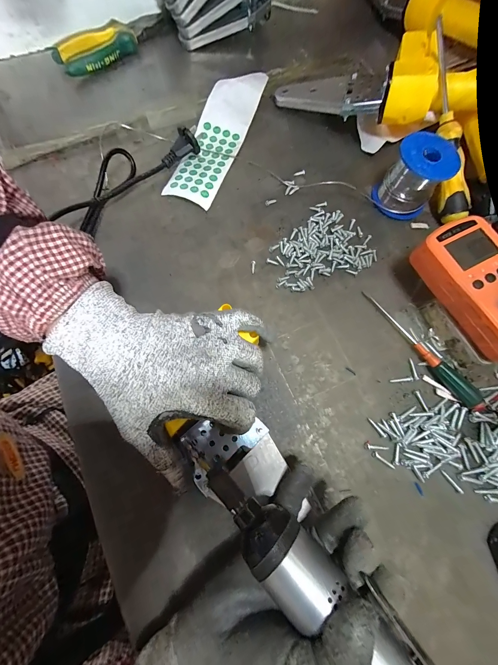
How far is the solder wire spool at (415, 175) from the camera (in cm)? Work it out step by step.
Opposite edges: (450, 141), (382, 213)
Physical size across the view ≈ 11.1 cm
Size in the image = √((450 − 382)² + (213 − 141)²) = 99 px
Focal length ≈ 280 px
Depth = focal length × physical size ÷ size in the image = 280 × 11.1 ÷ 99 = 31.4 cm
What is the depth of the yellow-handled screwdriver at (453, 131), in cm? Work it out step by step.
Opposite edges: (440, 17), (439, 221)
Physical size across the view ≈ 22.7 cm
Size in the image = √((440 − 439)² + (221 − 17)²) = 204 px
Depth = focal length × physical size ÷ size in the image = 280 × 22.7 ÷ 204 = 31.2 cm
